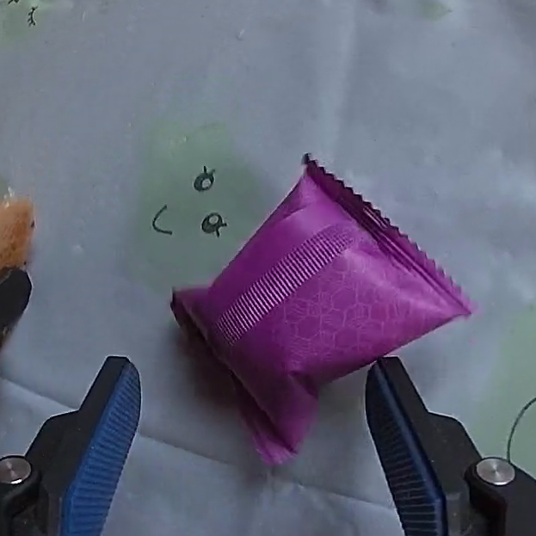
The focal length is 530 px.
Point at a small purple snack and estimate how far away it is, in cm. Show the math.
Location: (328, 287)
Edge pixels: (226, 367), (397, 229)
Size in pixels = √((397 - 226)² + (367 - 229)²) = 220 px
Physical size ≈ 5.3 cm
Depth = focal length × physical size / size in pixels = 530 × 5.3 / 220 = 12.8 cm
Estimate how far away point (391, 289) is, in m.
0.12
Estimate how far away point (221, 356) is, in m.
0.13
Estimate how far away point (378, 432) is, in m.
0.11
